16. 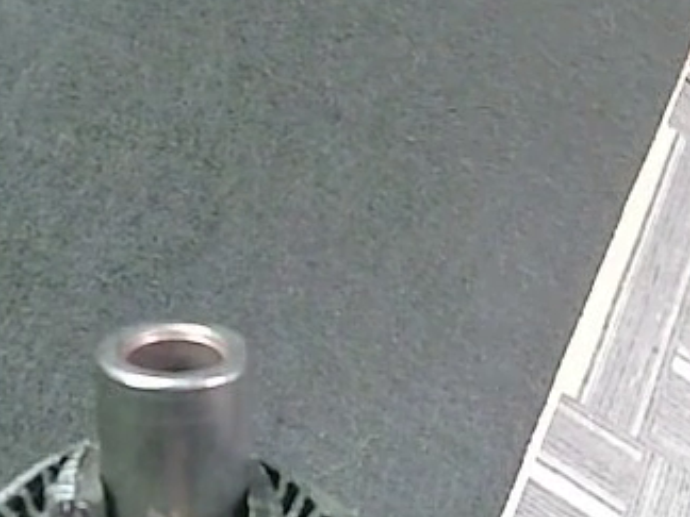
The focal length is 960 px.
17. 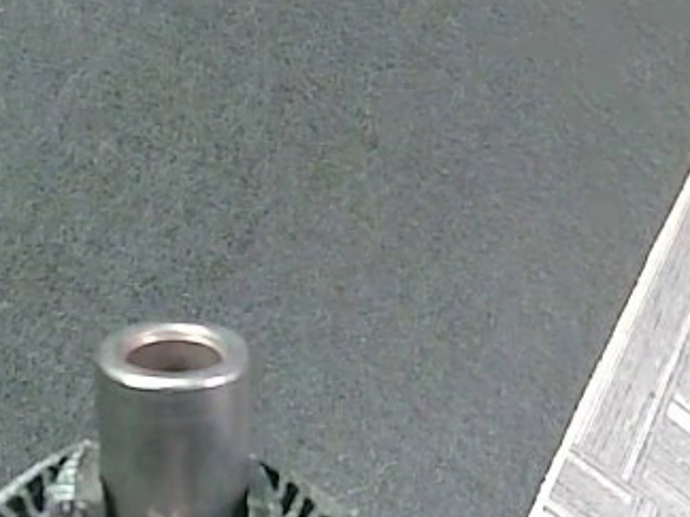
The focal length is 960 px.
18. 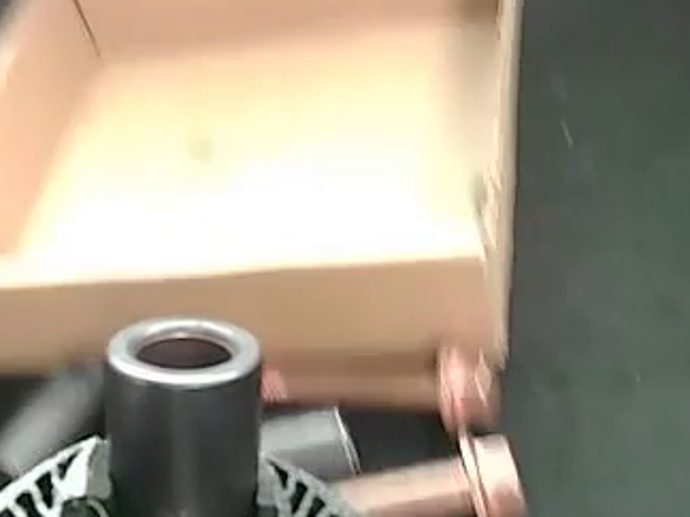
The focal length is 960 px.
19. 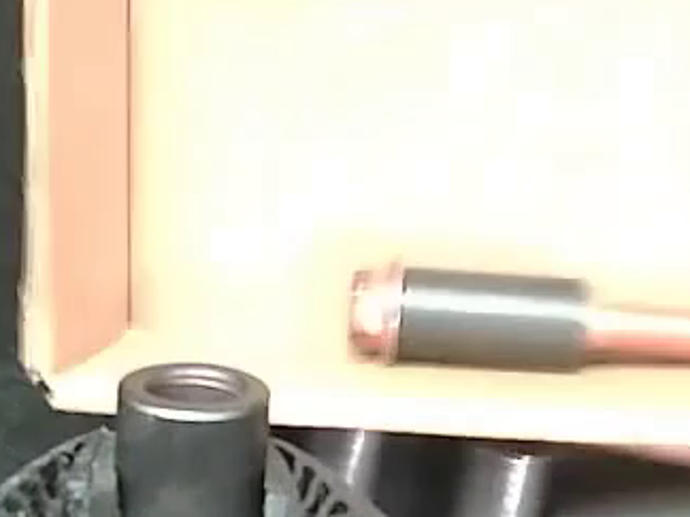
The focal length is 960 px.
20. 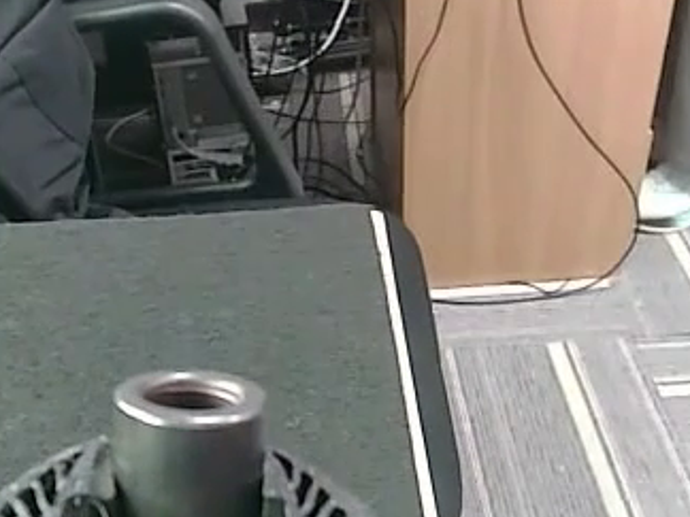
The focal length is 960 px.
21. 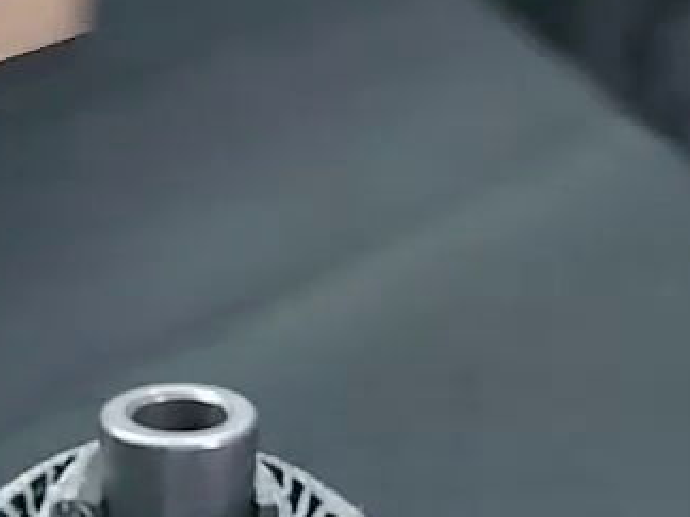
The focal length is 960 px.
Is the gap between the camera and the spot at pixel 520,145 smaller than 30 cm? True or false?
False

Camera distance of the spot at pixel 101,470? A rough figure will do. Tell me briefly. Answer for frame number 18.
12 cm.

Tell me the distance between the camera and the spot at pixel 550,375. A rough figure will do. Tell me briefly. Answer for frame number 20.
Roughly 111 cm.

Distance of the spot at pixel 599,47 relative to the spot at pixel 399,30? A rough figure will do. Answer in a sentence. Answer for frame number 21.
My estimate is 30 cm.

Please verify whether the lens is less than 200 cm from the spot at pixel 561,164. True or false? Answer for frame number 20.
True

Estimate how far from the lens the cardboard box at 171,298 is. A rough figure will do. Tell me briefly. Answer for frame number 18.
23 cm.

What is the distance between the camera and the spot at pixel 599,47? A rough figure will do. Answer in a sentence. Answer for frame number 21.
The spot at pixel 599,47 sits about 81 cm away.

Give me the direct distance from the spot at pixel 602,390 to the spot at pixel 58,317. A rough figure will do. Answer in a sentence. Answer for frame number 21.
I get 24 cm.

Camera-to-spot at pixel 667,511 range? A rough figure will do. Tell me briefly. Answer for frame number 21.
41 cm, roughly.

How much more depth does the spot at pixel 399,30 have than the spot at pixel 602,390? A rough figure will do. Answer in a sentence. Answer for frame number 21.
The gap is 13 cm.

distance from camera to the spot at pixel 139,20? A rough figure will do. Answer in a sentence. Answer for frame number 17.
It's about 26 cm away.

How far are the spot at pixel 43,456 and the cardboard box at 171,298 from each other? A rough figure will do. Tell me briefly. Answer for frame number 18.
Close to 5 cm.

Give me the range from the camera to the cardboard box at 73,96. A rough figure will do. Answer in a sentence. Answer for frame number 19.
It's 19 cm away.

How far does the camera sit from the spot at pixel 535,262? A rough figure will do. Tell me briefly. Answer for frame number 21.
Around 48 cm.

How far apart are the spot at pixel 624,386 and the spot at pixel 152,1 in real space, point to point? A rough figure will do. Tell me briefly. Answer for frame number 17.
roughly 88 cm

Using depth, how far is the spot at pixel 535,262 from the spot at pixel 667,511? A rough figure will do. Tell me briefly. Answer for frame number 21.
Close to 13 cm.

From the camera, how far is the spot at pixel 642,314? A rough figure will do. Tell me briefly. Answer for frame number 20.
Around 120 cm.

